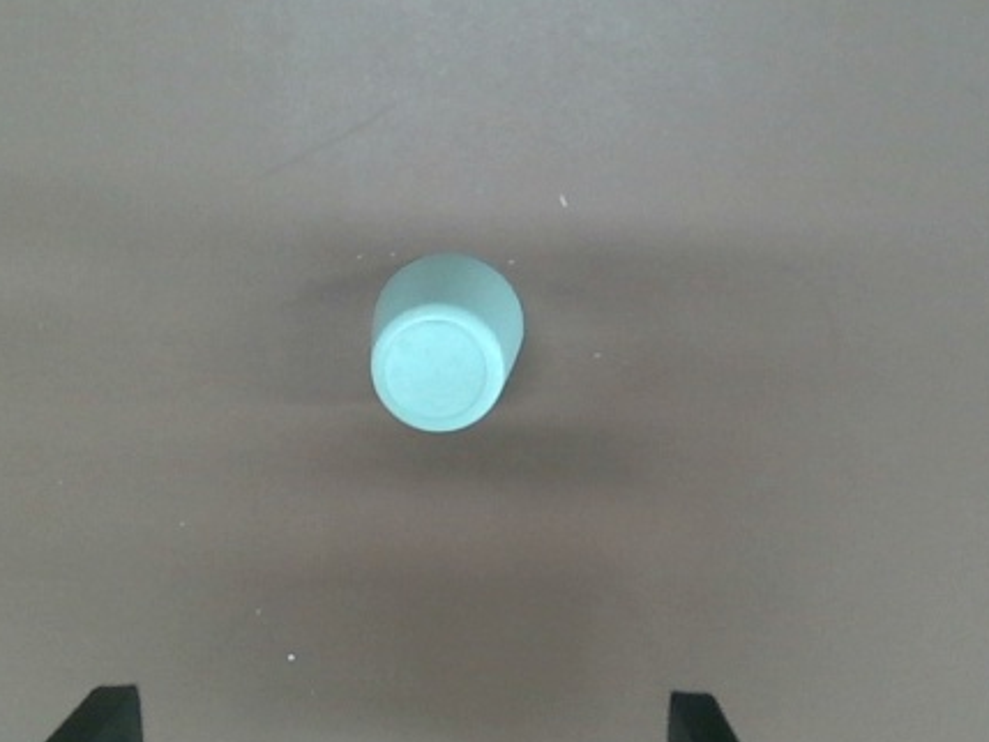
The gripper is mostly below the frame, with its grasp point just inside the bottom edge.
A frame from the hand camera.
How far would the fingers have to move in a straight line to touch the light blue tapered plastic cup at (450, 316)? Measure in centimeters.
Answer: It measures 22.2 cm.
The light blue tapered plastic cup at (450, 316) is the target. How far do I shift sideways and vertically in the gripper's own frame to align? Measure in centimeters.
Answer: Go 0.3 cm right and 6.5 cm up.
